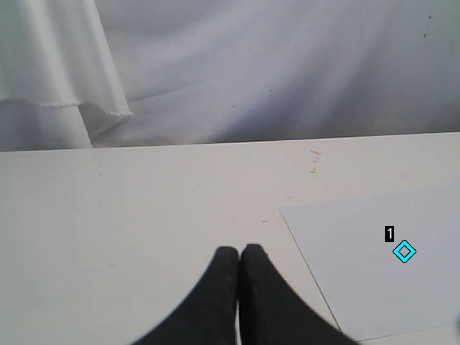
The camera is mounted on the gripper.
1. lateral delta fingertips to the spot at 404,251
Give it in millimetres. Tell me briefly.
I'd say 176 millimetres right.
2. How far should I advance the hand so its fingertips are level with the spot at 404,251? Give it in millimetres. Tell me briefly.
282 millimetres along the approach axis.
